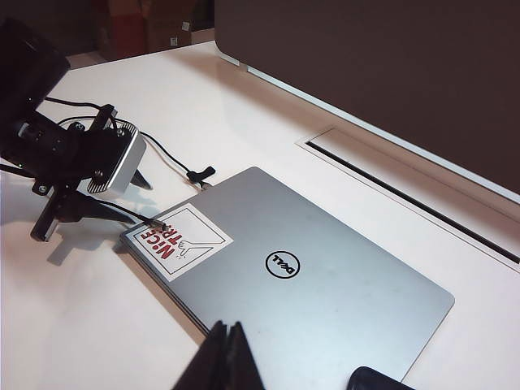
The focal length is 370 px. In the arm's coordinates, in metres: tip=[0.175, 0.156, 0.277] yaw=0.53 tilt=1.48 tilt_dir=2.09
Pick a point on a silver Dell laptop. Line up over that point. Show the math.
Silver Dell laptop: pixel (292, 275)
Going straight down, the gripper lands: below the picture
Gap right in the picture ≈ 0.066 m
Gap up in the picture ≈ 0.224 m
Picture right, in the arm's axes = (cos(yaw), sin(yaw)) = (cos(0.53), sin(0.53)) = (0.863, 0.506)
Picture up, in the arm's axes = (-sin(yaw), cos(yaw)) = (-0.506, 0.863)
Move = gap right · picture right + gap up · picture up = 0.066 · (0.863, 0.506) + 0.224 · (-0.506, 0.863) = (-0.056, 0.227) m
Goal = tip + move = (0.175, 0.156) + (-0.056, 0.227) = (0.119, 0.383) m
Distance to move = √((-0.056)² + 0.227²) = 0.234 m
Lined up before moving (within 0.02 m)? 0.234 ≥ 0.02, so no
